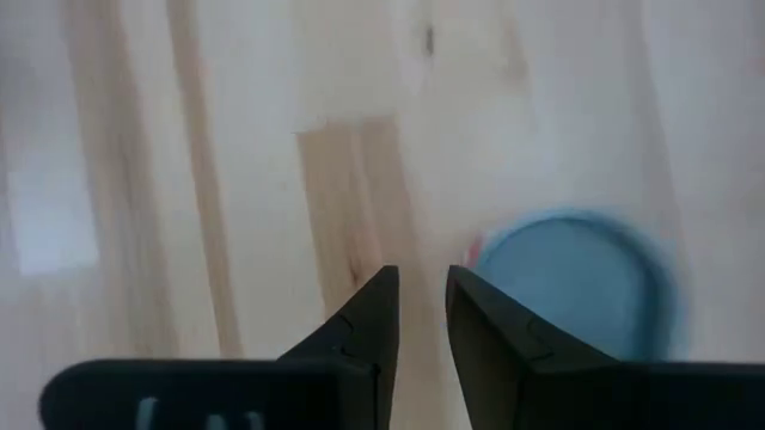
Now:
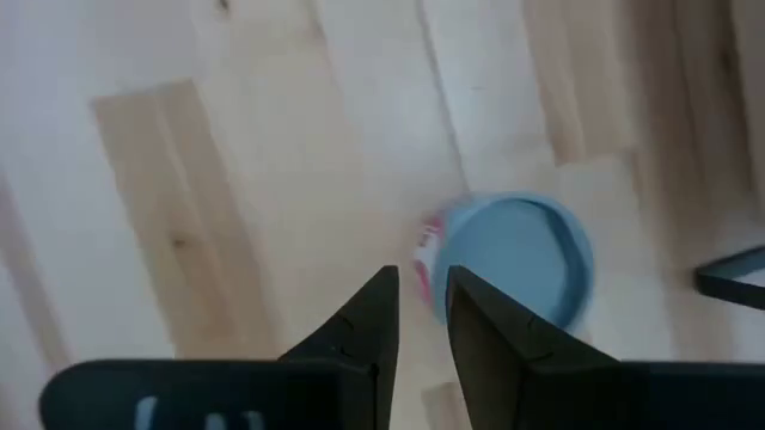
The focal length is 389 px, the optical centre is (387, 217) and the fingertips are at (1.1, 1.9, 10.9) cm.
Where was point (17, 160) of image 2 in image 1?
[229, 183]
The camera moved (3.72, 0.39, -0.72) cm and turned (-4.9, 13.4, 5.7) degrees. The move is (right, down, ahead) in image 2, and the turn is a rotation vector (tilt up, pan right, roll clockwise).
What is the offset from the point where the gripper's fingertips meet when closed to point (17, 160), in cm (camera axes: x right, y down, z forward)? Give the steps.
In image 1: (229, 183)
Lens distortion: small
Without the rotation = (229, 183) rotated by (4.9, -13.4, -5.7) degrees = (102, 165)
Disparity in x = 102 - 17 = 85 px
Pixels from centre = 102 - 387 = -285 px
Depth = (focal length * move right - pixels from centre * move ahead) / disparity = (389 * 3.72 - (-285) * (-0.72)) / 85 = (1447.08 - 205.2) / 85 = 1241.88 / 85 = 14.6 cm
Right of the camera ≈ -14.1 cm
Down from the camera ≈ -2.2 cm
From the fingertips = (right, down, depth) - fingertips = (-14.1, -2.2, 14.6) - (1.1, 1.9, 10.9) = (-15.2, -4.1, 3.7) cm
Between the fingers? no
